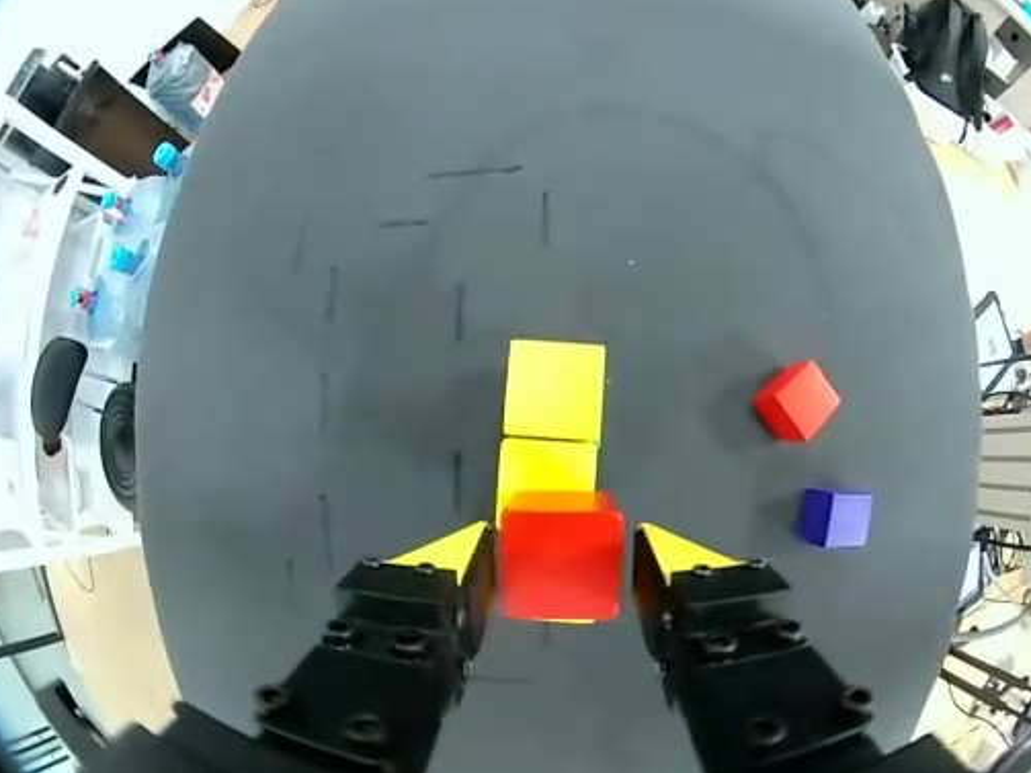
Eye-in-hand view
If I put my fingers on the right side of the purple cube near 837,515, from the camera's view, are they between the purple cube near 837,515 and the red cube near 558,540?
No
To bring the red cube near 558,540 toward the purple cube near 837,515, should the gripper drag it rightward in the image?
Yes
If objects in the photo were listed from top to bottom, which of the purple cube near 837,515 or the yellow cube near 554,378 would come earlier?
The yellow cube
